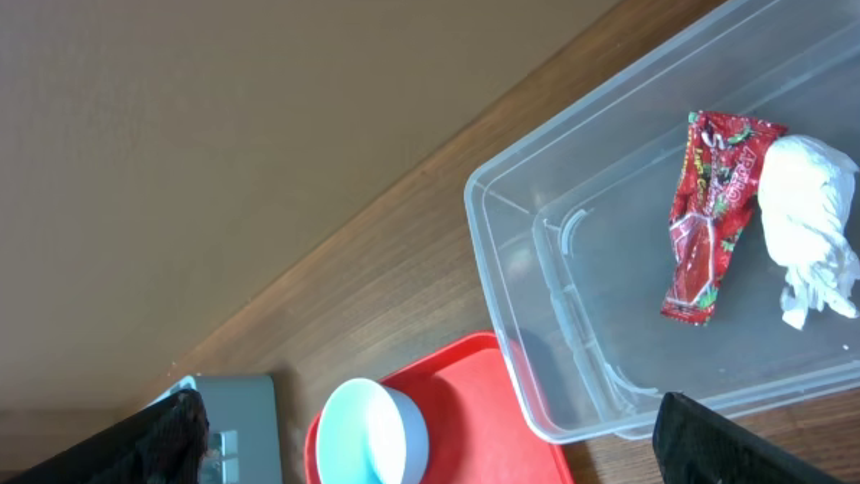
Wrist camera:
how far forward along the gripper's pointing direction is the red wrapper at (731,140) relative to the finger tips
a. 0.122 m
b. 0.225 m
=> b
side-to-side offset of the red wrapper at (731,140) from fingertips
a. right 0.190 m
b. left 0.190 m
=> a
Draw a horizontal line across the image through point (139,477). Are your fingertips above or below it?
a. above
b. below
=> a
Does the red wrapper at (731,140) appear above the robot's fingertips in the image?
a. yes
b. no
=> a
